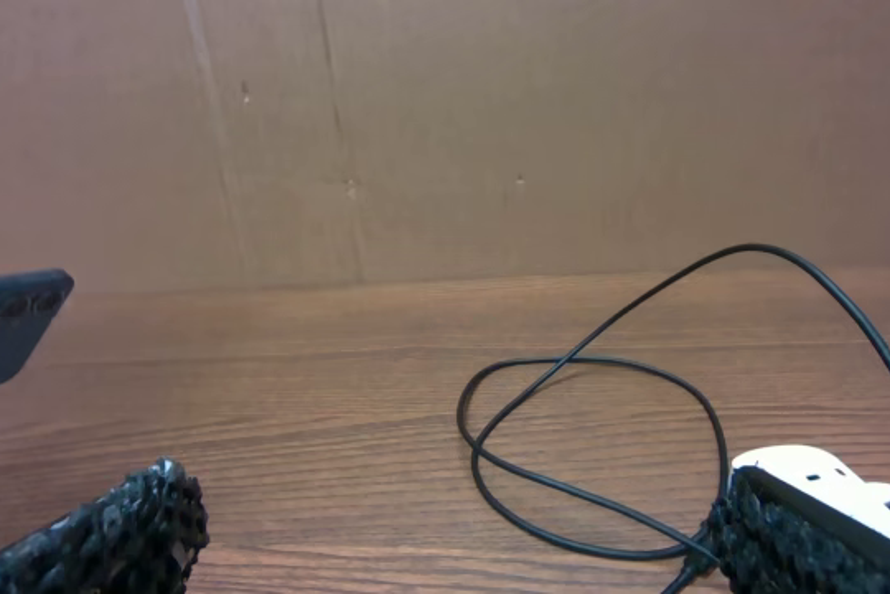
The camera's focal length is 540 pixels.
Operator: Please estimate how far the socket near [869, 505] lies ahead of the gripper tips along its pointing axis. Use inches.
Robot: 4.2 in more.
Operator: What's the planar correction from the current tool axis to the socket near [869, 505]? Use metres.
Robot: Go 0.180 m to the right and 0.114 m down.
